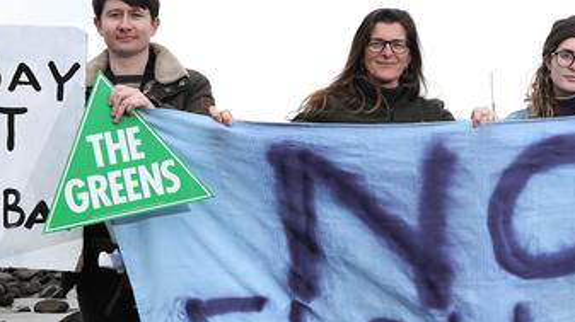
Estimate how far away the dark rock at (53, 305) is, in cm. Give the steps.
Edge pixels: (33, 306), (69, 306)
True span ≈ 38.3 cm
Span in the image = 69 - 33 = 36 px
Focal length ≈ 1080 px
Distance = focal length × true span / span in the image = 1080 × 38.3 / 36 = 1149.0 cm
